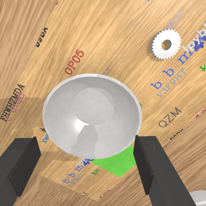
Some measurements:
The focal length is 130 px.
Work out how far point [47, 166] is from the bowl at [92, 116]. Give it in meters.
~0.138 m
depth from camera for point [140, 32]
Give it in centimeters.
~14.4 cm
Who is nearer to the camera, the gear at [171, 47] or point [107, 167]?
The gear at [171, 47]
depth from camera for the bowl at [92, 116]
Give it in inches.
~7.3 in
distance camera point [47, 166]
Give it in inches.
~9.2 in
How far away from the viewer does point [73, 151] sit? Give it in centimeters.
~16.5 cm
